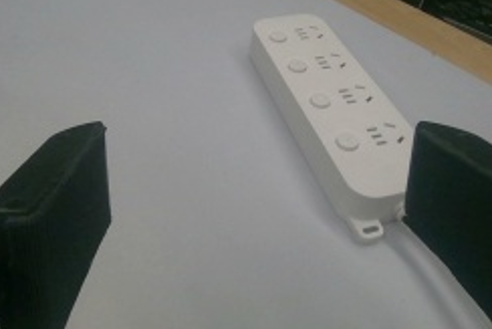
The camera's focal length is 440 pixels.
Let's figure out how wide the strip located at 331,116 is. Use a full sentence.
A grasp on the strip located at 331,116 requires a jaw opening of about 73 millimeters.

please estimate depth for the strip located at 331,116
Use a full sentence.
The camera sees the strip located at 331,116 at a depth of 305 millimeters.

